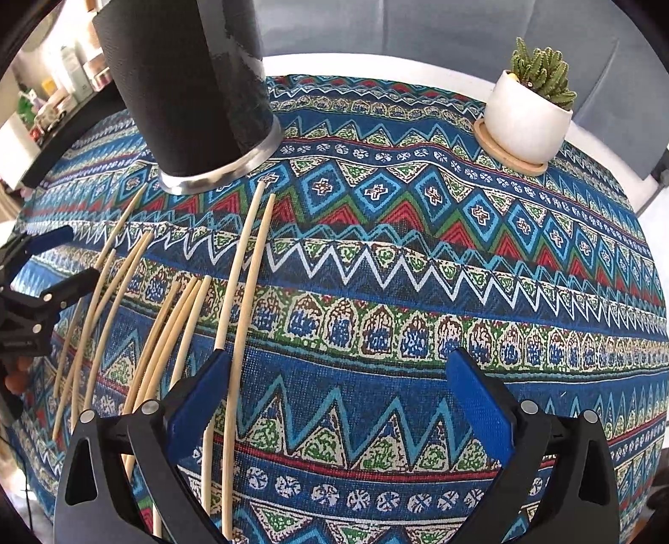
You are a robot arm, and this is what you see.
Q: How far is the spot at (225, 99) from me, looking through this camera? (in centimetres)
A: 12.7
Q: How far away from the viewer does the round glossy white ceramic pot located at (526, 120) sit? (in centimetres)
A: 13.7
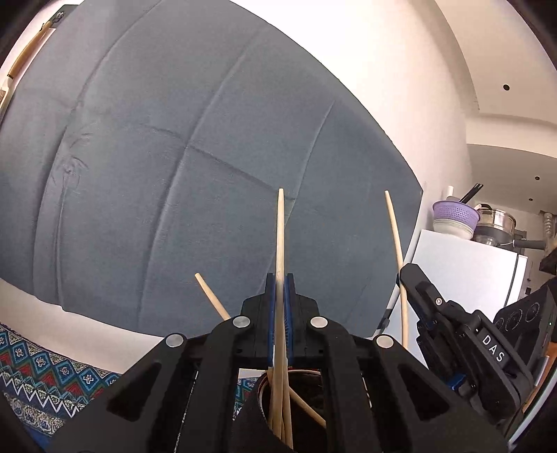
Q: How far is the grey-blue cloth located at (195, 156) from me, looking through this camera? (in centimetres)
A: 27.5
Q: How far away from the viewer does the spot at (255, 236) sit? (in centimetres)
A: 35.1
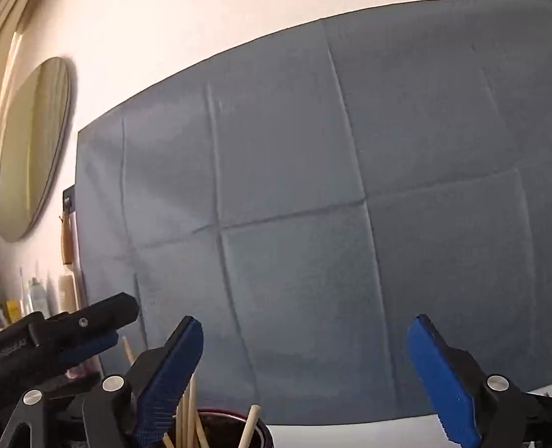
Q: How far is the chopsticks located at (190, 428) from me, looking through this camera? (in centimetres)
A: 17.3
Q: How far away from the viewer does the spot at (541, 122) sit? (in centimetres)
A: 29.4
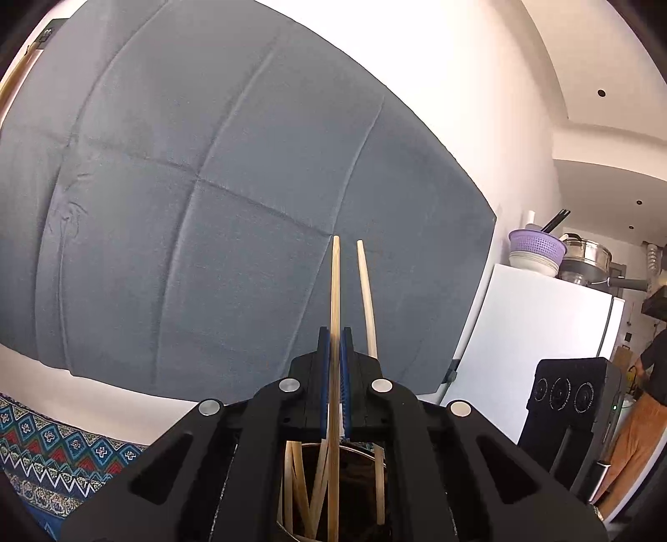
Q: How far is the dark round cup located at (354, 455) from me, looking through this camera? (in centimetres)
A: 15.2
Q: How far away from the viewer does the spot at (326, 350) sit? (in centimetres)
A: 10.6
